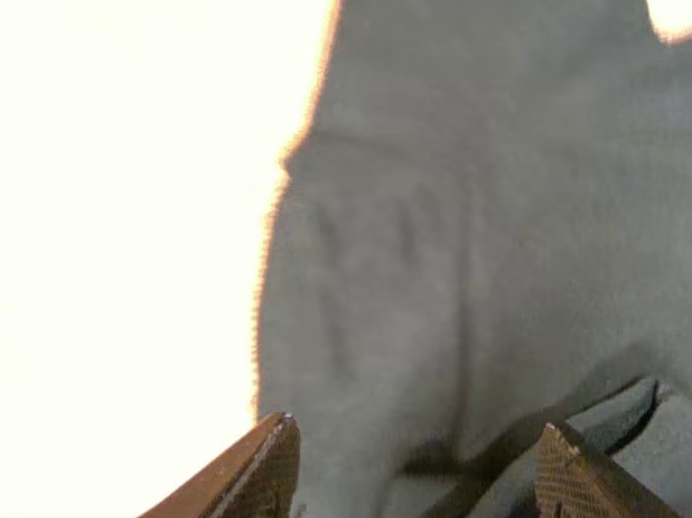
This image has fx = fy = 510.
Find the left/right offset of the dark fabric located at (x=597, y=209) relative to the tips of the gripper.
right 7.9 cm
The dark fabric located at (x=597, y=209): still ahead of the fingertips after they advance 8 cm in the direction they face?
yes
